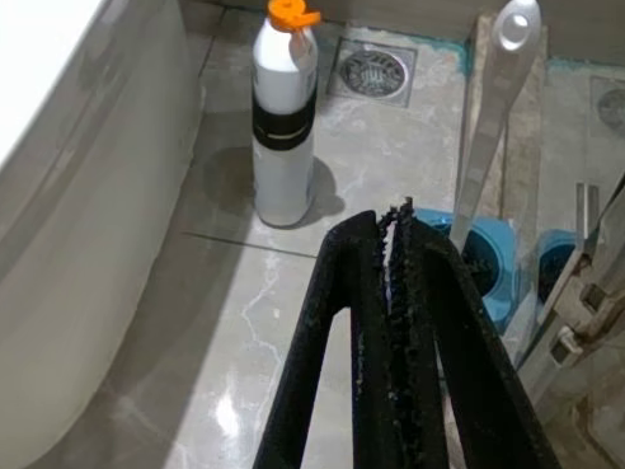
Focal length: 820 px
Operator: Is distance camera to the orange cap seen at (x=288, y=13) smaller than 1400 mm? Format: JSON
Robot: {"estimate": true}
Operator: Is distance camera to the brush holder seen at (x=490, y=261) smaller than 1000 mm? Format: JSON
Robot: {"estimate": true}
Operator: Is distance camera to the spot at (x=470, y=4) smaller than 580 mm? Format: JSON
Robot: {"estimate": false}
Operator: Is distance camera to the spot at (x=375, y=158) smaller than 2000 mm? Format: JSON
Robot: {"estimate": true}
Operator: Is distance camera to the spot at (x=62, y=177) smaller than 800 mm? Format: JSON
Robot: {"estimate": true}
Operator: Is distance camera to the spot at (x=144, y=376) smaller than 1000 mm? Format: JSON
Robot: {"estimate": true}
